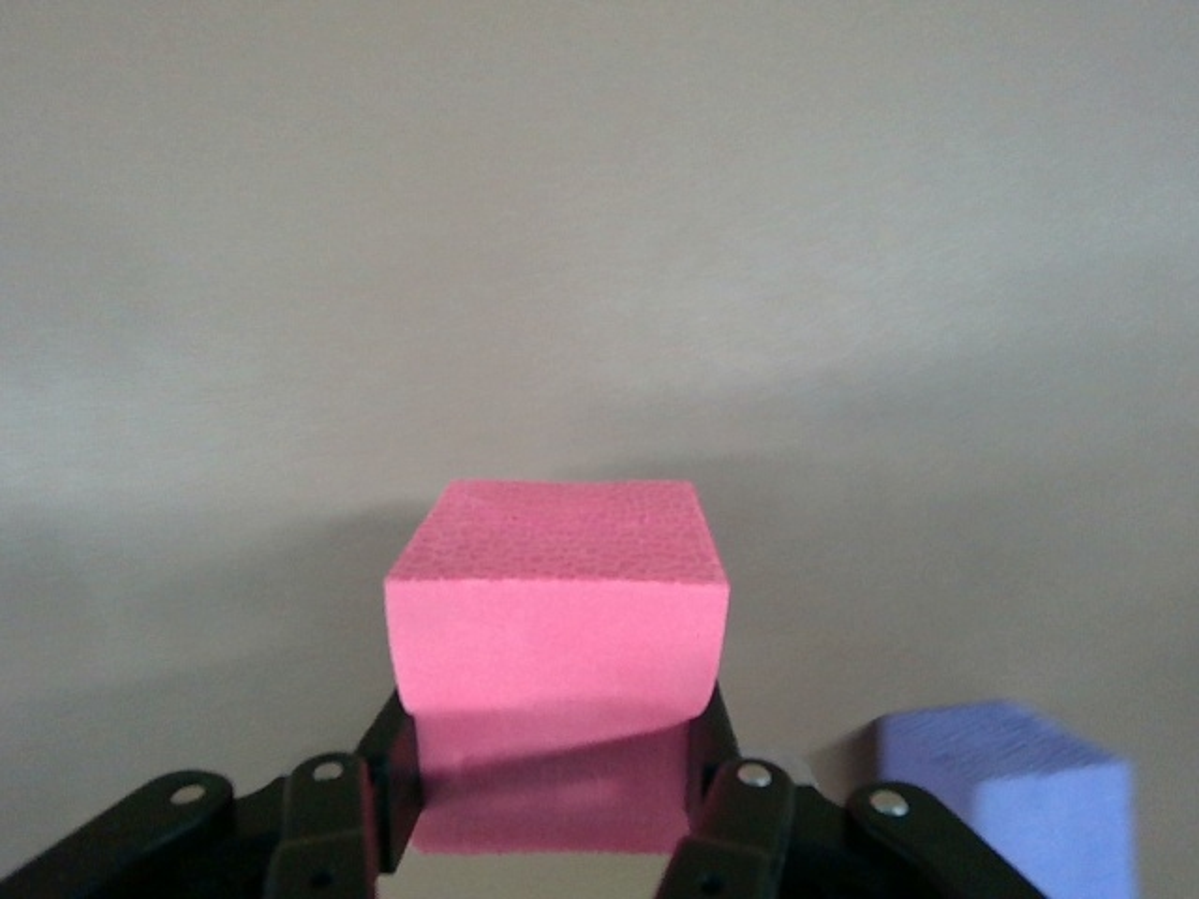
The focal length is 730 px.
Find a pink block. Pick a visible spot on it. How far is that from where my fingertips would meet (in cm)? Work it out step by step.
Where the fingertips would meet: at (559, 732), depth ≈ 16.4 cm
Pink block: at (555, 609), depth ≈ 12.3 cm
Ahead = object depth - fingertip depth = 12.3 - 16.4 = -4.1 cm
Right of the fingertips ≈ 0.2 cm
Down from the fingertips ≈ -3.6 cm
Straight-line distance = sqrt(ahead^2 + right^2 + down^2) = sqrt((-4.1)^2 + 0.2^2 + (-3.6)^2) = 5.5 cm
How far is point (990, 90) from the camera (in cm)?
28.2
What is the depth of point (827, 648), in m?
0.285
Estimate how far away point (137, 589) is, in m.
0.240
